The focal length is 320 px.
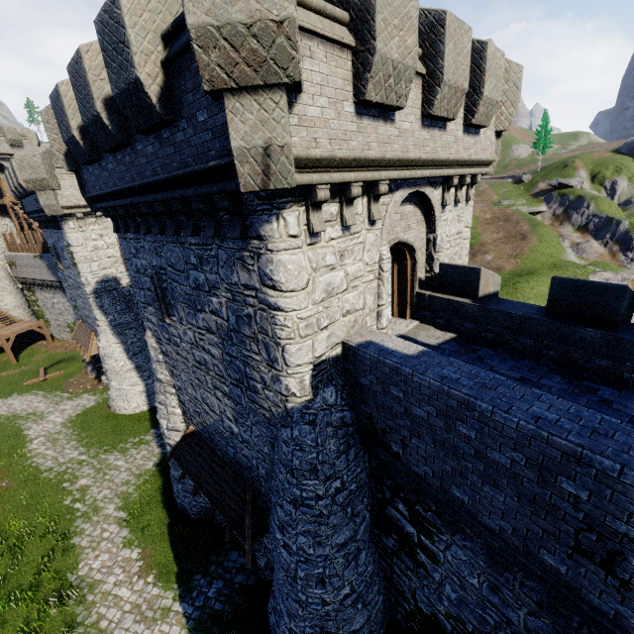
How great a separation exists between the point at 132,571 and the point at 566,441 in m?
16.6

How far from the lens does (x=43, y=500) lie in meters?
16.7

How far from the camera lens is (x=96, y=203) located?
1143 cm

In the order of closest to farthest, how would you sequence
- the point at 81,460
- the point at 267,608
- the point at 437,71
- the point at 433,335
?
the point at 437,71
the point at 433,335
the point at 267,608
the point at 81,460

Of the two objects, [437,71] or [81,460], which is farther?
[81,460]

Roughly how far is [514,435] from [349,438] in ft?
13.0

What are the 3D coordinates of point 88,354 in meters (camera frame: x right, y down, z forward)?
(-16.17, 2.63, 22.45)

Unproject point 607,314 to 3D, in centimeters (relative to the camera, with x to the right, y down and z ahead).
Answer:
(625, -5, 681)

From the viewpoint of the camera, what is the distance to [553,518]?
4.59 meters

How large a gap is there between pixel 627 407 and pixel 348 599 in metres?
8.17

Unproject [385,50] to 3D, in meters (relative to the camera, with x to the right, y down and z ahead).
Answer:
(1.15, -4.44, 5.27)

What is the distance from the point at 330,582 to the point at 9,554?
15787 mm

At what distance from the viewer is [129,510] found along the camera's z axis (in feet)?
51.6

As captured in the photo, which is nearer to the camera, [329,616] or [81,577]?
[329,616]

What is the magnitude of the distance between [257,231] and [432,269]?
6.75 metres

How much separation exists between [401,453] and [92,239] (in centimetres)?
2210

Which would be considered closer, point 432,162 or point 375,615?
point 432,162

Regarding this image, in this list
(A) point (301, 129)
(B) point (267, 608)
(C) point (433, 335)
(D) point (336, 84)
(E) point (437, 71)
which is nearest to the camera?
(A) point (301, 129)

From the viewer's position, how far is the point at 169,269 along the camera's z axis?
9.56 meters

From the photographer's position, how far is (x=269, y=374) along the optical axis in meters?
7.39

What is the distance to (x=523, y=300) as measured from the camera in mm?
30781

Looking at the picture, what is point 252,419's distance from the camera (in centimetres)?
889

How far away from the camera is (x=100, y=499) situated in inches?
648
